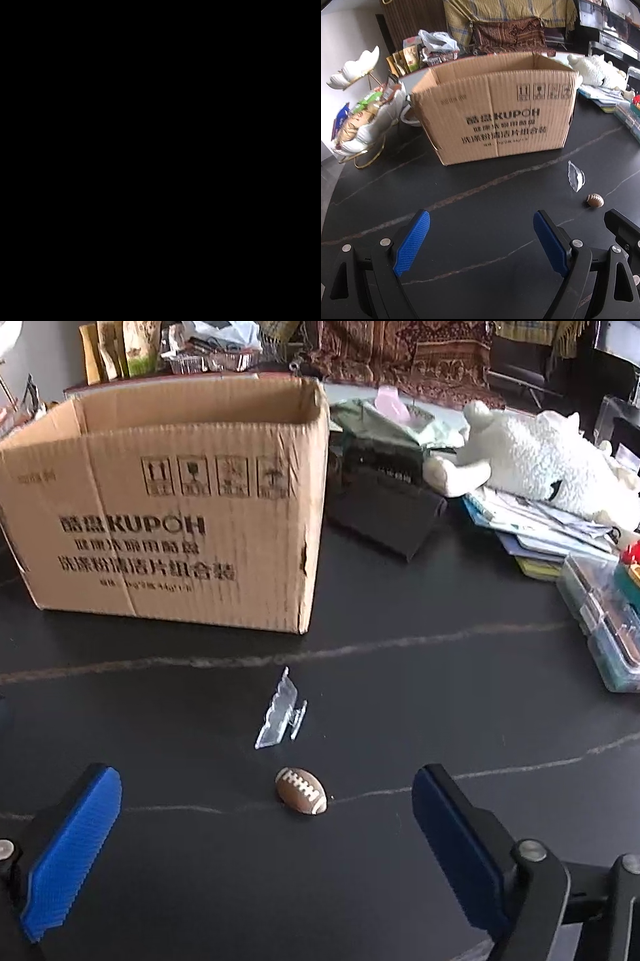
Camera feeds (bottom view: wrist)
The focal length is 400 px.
I need the width of the small brown toy football near (300, 791). No need to be exact. Tell me briefly. -> Approximately 1 in.
the open cardboard box near (172, 513) vs the black case near (380, 513), which is further away
Tell me briefly. -> The more distant is the black case.
Give me the depth of the black table near (342, 944). No need to be exact. Tell me briefly. -> Close to 6 in.
